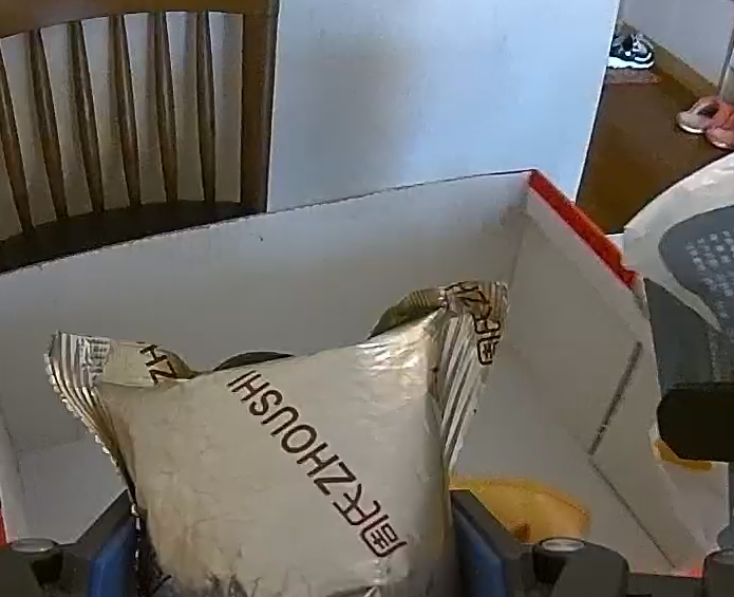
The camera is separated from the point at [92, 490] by 34.4 cm.
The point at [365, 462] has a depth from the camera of 13.0 cm.
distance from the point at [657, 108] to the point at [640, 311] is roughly 241.2 cm
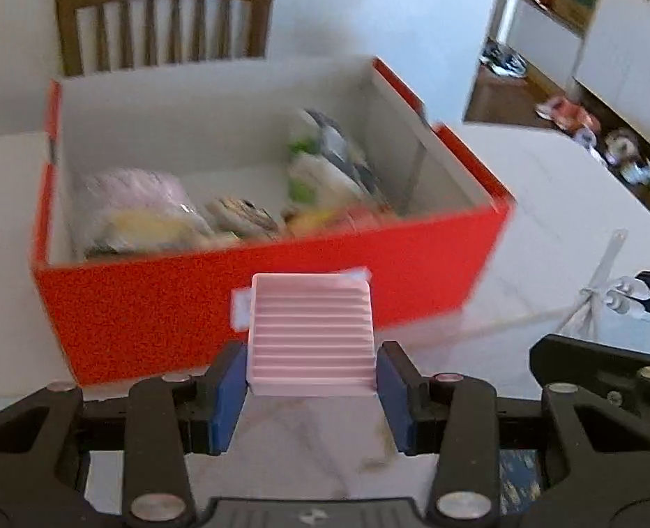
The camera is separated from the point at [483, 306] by 39.5 cm.
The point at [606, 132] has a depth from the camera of 230.1 cm.
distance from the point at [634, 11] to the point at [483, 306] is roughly 228.2 cm
